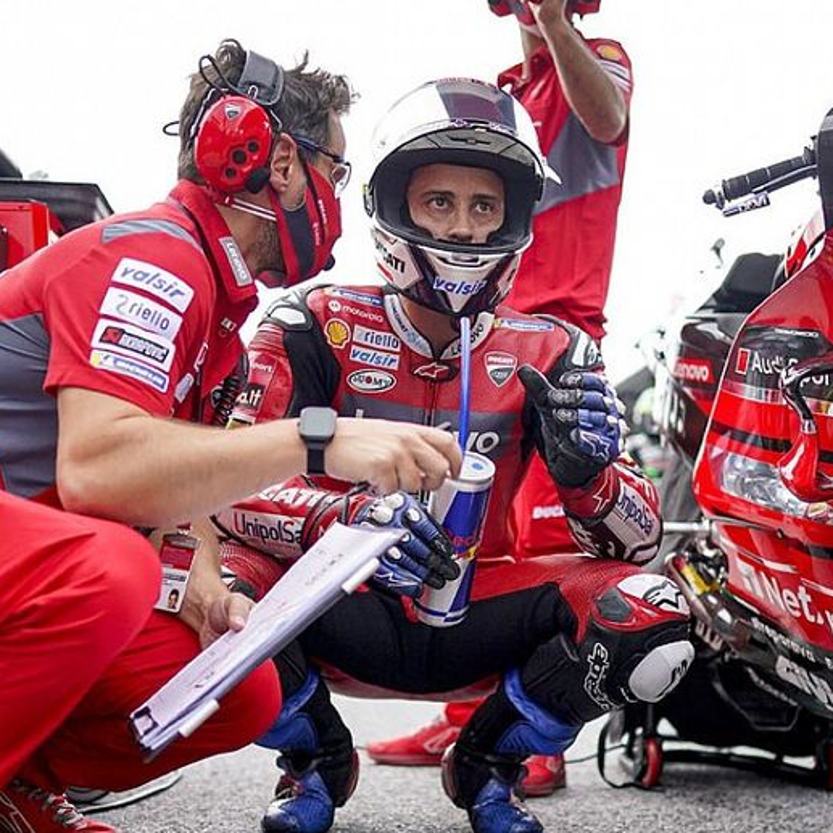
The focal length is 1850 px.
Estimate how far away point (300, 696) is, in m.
2.401
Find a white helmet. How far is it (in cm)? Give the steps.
Position in the image: (453, 142)
Edge pixels: (442, 311), (463, 79)
Apparent size = √((463 - 442)² + (311 - 79)²) = 233 px
True size ≈ 31.5 cm
Depth = focal length × true size / apparent size = 1850 × 31.5 / 233 = 250.1 cm
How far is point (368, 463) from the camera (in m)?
1.848
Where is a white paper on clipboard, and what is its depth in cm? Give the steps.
Position in the image: (263, 630)
Edge pixels: (137, 740), (382, 527)
Apparent size = √((382 - 137)² + (740 - 527)²) = 325 px
True size ≈ 31.9 cm
Depth = focal length × true size / apparent size = 1850 × 31.9 / 325 = 181.6 cm
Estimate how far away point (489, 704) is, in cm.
246.8
